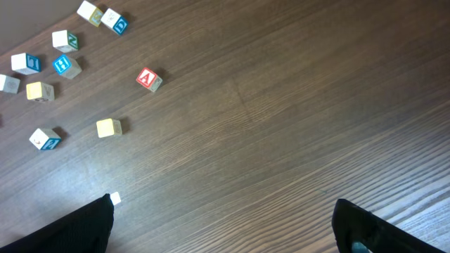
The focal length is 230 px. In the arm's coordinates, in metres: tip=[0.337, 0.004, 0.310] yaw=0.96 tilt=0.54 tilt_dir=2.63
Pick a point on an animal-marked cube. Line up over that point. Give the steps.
Animal-marked cube: pixel (149, 79)
Going straight down, the gripper lands at: (233, 165)
Error right in the image ~ -0.153 m
Error up in the image ~ 0.153 m
Image right, in the arm's axes = (cos(yaw), sin(yaw)) = (cos(0.96), sin(0.96)) = (0.574, 0.819)
Image up, in the arm's axes = (-sin(yaw), cos(yaw)) = (-0.819, 0.574)
Move = error right * image right + error up * image up = -0.153 * (0.574, 0.819) + 0.153 * (-0.819, 0.574) = (-0.213, -0.037) m
Target = tip + move = (0.337, 0.004) + (-0.213, -0.037) = (0.124, -0.033) m
Length of the move = sqrt((-0.213)**2 + (-0.037)**2) = 0.216 m
Lined up before the move (within 0.02 m)? 0.216 >= 0.02, so no
